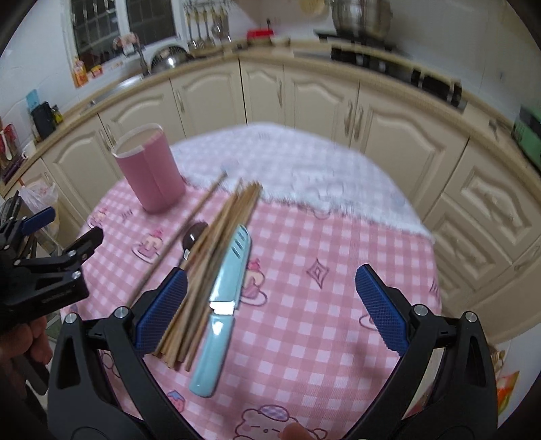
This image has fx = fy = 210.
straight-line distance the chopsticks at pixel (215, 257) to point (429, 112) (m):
0.65
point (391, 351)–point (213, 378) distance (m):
0.17
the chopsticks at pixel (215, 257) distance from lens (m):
0.23
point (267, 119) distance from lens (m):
1.15
